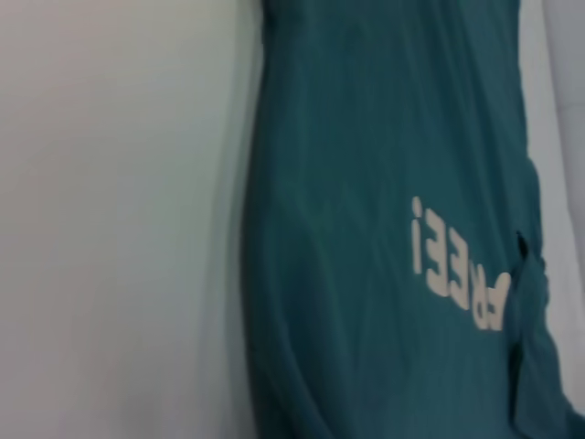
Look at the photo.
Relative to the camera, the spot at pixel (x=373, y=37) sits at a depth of 32.8cm.
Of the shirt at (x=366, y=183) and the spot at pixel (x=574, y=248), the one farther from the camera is the spot at pixel (x=574, y=248).
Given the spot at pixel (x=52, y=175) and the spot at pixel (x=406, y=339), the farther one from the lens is the spot at pixel (x=406, y=339).
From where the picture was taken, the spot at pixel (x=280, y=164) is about 22.0cm away.
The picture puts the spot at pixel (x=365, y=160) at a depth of 29.0cm.
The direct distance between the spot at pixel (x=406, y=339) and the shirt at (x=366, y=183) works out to 8.5cm.
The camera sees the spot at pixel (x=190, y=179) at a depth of 18.6cm.
